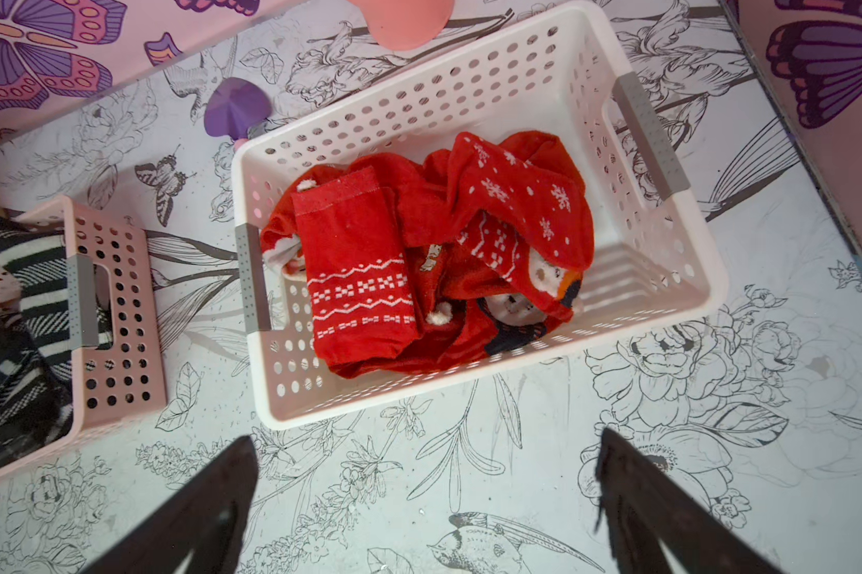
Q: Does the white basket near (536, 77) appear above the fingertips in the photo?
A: Yes.
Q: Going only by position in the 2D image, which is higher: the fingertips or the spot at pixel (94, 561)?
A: The fingertips.
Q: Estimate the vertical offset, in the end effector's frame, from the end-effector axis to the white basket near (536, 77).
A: 8.4 centimeters up.
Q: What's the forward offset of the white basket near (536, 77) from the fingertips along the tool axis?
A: 26.5 centimeters.
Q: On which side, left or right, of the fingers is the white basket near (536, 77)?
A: Right.
